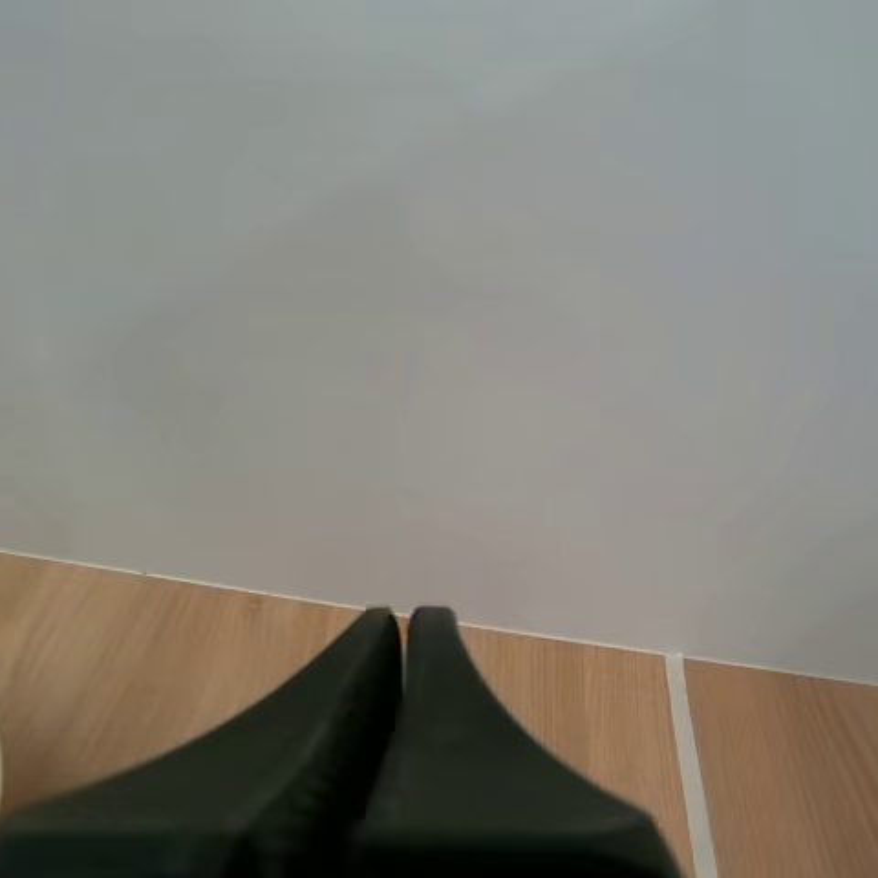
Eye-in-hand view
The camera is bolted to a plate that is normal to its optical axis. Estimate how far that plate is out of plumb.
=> about 38 deg
